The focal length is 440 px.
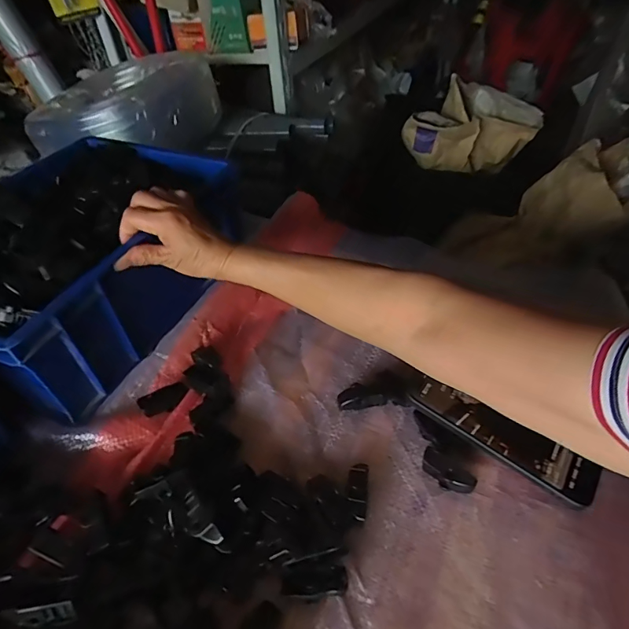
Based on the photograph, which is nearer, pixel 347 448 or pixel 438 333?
pixel 438 333

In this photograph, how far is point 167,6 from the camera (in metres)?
0.997

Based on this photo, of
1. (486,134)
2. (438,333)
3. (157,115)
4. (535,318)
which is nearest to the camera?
(535,318)

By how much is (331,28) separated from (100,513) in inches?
41.83

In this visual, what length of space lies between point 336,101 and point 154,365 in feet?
3.235

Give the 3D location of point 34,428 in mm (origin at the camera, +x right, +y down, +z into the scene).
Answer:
(-272, 110, 425)

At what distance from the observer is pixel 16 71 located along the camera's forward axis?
60.56 inches

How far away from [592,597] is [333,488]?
0.194 m

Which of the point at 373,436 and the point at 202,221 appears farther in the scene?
the point at 202,221

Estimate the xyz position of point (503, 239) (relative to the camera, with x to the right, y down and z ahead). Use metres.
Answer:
(0.407, -0.162, 0.942)

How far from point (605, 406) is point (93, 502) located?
37.4 centimetres

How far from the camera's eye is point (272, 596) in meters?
0.316

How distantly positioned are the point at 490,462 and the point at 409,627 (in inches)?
5.66

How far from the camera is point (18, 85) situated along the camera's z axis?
158.6cm

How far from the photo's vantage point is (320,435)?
0.407 m

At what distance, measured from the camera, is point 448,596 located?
0.312 meters

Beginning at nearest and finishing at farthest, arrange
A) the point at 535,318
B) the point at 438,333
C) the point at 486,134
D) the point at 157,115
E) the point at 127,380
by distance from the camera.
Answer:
the point at 535,318
the point at 438,333
the point at 127,380
the point at 157,115
the point at 486,134

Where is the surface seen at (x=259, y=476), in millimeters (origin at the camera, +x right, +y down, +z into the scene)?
(-46, 136, 366)

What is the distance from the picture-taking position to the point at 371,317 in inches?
14.67

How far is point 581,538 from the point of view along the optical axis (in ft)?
1.093

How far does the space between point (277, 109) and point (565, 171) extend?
62.6 centimetres

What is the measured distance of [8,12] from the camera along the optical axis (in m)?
1.395

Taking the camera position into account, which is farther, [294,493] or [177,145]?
[177,145]
